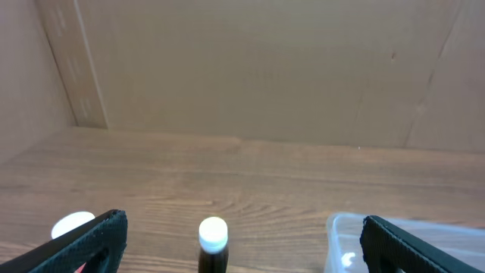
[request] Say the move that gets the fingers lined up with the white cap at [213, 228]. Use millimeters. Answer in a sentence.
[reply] Shift it 31 mm left and 126 mm down.
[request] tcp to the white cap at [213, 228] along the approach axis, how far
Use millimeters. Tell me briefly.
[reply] 117 mm in the pointing direction.
